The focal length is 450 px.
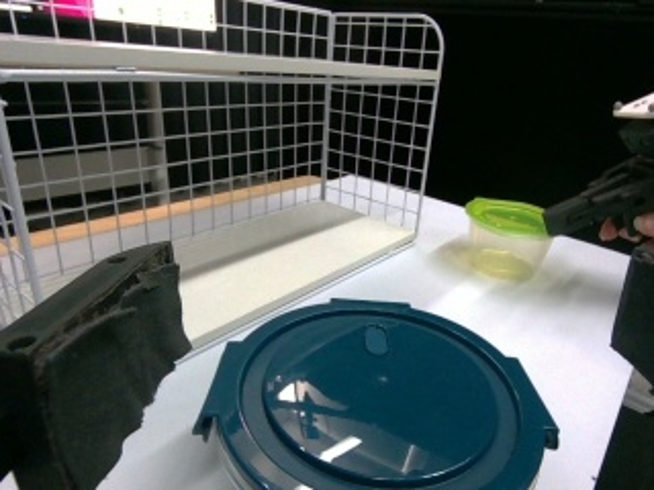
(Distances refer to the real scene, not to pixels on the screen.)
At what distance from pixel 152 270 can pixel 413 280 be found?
1.284 ft

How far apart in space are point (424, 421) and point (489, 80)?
3.910 feet

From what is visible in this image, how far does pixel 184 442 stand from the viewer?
0.255 m

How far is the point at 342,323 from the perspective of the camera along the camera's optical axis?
0.826ft

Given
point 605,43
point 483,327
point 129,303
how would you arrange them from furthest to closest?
point 605,43 > point 483,327 > point 129,303

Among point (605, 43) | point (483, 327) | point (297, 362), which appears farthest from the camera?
point (605, 43)

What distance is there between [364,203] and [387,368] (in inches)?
18.61

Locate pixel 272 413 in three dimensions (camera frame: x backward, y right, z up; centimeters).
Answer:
(-18.7, -2.2, -7.1)

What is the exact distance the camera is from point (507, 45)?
113.2 centimetres

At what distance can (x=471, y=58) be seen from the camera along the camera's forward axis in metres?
1.205

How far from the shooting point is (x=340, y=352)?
226 mm

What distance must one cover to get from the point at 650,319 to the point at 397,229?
468 mm

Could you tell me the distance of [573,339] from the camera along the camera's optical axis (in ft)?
1.211

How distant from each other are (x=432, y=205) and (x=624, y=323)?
61.6 cm

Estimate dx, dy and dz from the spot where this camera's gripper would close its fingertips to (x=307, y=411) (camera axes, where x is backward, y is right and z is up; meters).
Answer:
(-0.075, -0.025, -0.063)

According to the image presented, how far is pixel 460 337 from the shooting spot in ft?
0.808

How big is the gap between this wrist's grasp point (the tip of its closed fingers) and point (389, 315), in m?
0.156

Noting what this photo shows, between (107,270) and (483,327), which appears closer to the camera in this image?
(107,270)

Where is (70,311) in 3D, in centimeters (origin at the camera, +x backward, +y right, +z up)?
(-6.6, -3.7, -1.0)

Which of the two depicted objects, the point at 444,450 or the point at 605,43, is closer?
the point at 444,450

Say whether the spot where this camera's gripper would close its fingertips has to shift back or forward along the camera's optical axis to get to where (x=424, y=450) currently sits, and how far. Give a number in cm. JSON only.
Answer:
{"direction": "forward", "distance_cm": 5.9}

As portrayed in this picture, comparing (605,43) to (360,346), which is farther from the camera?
(605,43)

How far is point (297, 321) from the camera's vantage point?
0.250 meters

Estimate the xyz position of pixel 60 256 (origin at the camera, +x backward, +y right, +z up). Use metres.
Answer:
(-0.428, -0.248, -0.010)

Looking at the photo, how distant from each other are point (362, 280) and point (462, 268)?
123 millimetres

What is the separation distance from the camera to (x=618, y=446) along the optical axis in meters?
0.304

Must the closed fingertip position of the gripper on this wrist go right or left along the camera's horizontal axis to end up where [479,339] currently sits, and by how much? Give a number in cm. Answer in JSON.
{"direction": "right", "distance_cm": 6.9}
